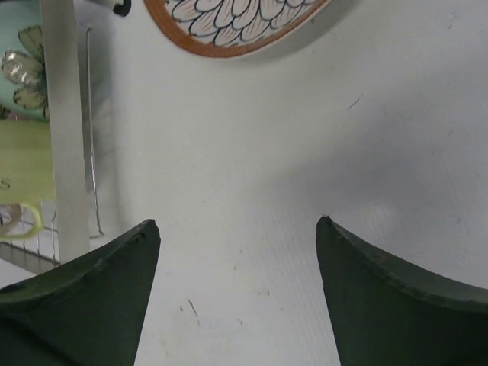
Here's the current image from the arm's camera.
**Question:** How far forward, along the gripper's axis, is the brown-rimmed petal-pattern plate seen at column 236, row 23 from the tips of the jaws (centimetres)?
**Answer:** 16.5 centimetres

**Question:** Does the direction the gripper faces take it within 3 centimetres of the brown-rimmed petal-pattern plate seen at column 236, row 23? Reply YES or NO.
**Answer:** YES

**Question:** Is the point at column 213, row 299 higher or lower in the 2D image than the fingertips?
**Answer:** lower

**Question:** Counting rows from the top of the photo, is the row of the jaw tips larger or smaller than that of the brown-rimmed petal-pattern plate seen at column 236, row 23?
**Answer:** larger

